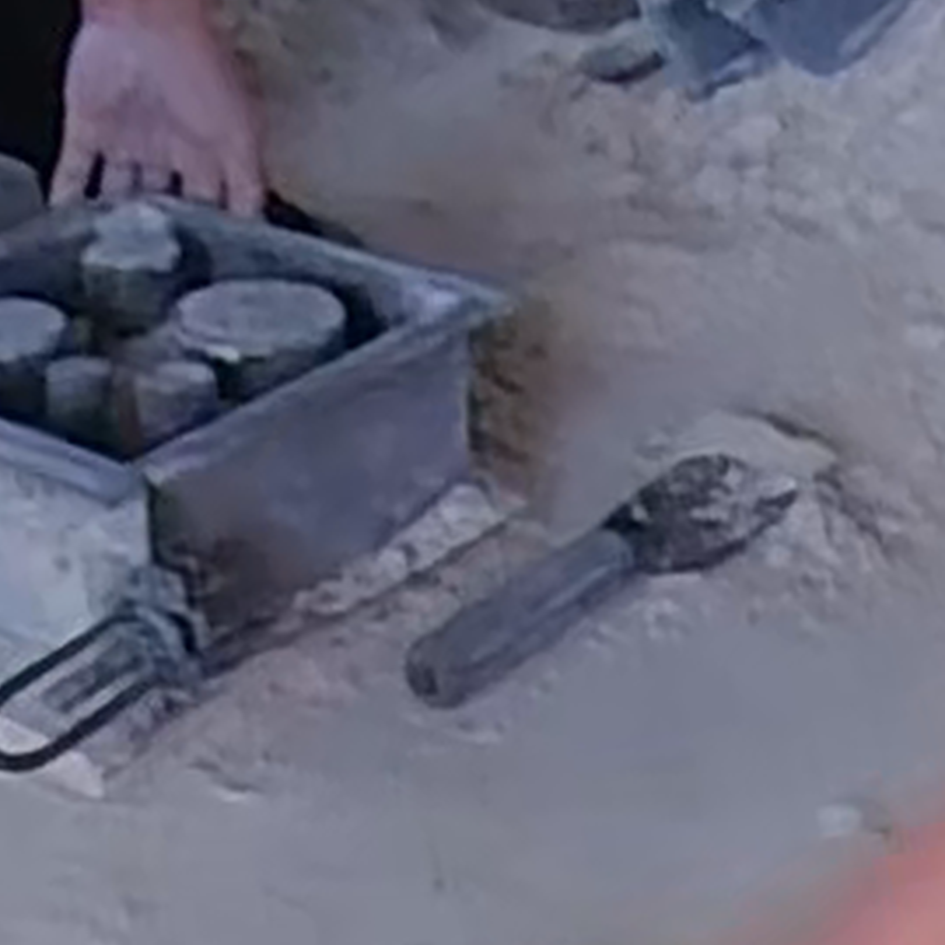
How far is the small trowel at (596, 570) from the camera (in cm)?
97.9
